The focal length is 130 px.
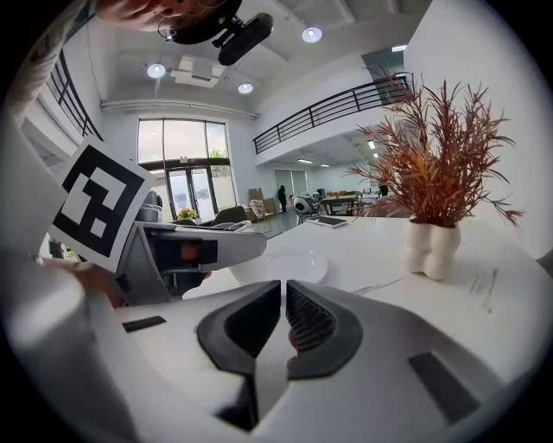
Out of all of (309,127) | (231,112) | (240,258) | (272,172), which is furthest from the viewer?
(272,172)

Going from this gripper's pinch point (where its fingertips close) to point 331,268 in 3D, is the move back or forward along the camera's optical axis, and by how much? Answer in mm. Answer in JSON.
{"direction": "forward", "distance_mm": 106}

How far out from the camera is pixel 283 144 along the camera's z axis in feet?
14.687

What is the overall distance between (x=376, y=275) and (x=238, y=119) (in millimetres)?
6654

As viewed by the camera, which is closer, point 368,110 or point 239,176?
point 368,110

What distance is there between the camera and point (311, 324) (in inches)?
2.66

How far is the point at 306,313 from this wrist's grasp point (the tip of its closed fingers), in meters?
0.042

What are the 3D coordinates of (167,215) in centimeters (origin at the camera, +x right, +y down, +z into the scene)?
(-390.3, -12.6, 370.8)

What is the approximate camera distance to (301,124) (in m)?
3.828

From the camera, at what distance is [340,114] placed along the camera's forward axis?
2.940m

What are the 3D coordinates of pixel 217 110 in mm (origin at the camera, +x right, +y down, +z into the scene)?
(-2461, -4281, 3985)

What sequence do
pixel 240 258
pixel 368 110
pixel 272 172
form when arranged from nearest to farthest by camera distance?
pixel 240 258 < pixel 368 110 < pixel 272 172

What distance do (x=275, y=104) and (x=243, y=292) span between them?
6.132m

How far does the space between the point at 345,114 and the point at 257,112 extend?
12.986 feet

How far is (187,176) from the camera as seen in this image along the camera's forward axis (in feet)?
13.338

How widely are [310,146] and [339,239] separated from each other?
4.610 metres

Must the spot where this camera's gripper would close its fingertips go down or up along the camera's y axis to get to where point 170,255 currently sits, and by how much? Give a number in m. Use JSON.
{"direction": "up", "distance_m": 0.026}

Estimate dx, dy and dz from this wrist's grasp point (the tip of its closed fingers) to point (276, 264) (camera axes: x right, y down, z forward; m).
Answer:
(0.002, 0.039, 0.147)

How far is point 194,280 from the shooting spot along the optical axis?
0.449 ft

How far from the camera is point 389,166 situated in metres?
0.146

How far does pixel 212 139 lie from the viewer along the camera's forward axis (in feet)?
14.665

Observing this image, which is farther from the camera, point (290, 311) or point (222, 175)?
point (222, 175)

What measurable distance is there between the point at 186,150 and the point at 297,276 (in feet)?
18.627

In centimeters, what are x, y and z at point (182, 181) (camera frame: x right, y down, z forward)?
(-350.2, -135.2, 399.2)

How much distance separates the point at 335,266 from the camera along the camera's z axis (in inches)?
8.44

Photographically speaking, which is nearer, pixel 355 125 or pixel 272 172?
pixel 355 125

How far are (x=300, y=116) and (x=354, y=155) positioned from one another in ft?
9.186
